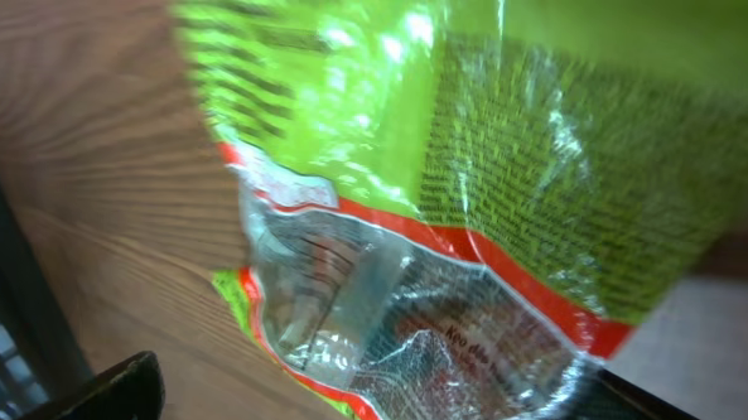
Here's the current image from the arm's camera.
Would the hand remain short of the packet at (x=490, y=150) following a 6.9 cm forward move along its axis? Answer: No.
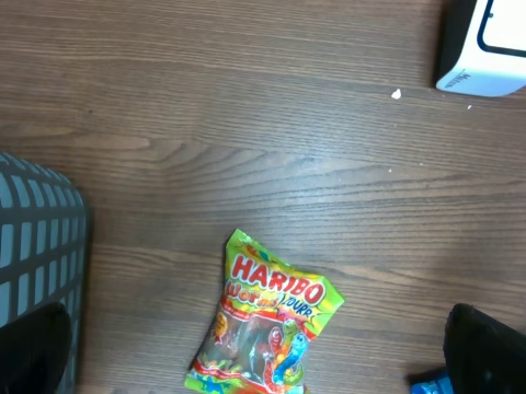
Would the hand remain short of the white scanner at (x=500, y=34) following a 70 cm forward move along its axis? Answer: No.
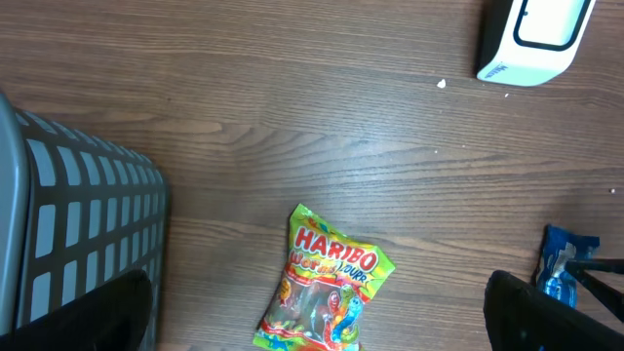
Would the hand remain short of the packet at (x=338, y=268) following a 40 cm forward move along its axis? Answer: No.
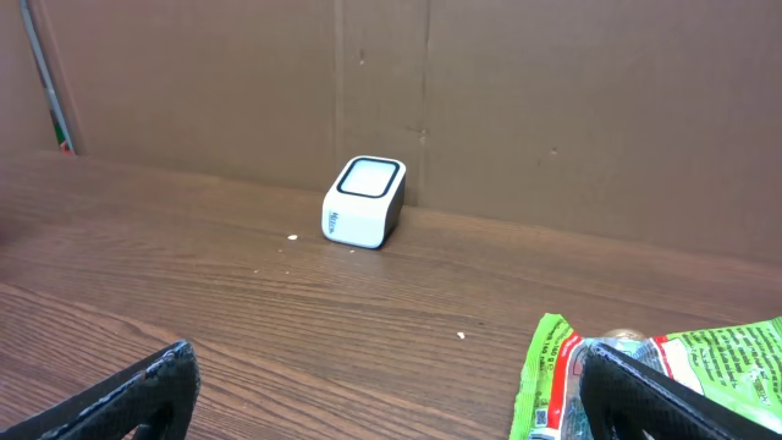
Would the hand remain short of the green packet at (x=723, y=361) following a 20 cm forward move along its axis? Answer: No.
